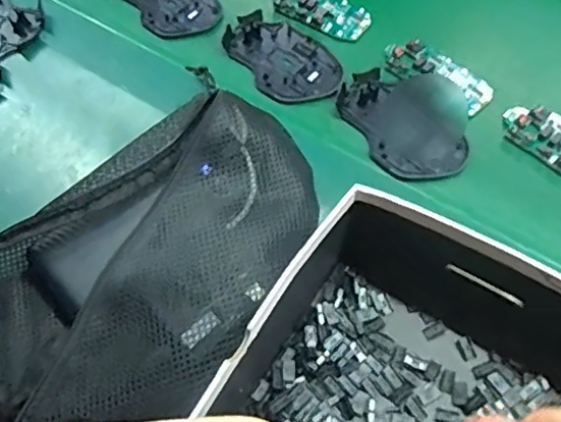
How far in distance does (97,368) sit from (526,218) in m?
0.329

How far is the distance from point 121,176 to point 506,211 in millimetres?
290

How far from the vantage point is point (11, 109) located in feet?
1.708

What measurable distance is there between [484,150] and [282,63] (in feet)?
0.613

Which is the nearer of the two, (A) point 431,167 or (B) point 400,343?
(B) point 400,343

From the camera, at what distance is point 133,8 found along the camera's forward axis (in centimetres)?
59.1

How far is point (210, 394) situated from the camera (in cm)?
32.2

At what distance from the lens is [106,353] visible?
1.250 ft

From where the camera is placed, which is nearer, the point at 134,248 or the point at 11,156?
the point at 134,248

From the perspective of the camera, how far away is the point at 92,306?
0.387 m

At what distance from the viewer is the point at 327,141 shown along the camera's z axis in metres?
0.505

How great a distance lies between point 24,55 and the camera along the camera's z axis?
551 millimetres

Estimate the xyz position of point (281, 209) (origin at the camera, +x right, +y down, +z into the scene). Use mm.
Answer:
(1, -1, 430)

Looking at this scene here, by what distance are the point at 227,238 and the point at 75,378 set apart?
13.1cm

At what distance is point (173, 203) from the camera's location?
1.380 ft

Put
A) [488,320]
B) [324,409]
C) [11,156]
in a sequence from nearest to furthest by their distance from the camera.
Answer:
[324,409] < [488,320] < [11,156]

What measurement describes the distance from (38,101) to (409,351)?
14.64 inches

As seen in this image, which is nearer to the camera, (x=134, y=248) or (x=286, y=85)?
(x=134, y=248)

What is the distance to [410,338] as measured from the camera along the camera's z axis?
41.6cm

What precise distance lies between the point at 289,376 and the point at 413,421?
3.17 inches

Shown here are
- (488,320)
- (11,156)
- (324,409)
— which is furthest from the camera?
(11,156)

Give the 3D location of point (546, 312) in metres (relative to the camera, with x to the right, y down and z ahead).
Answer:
(0.185, 0.070, 0.443)

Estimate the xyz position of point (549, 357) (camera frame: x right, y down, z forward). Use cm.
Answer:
(18.5, 10.1, 44.1)
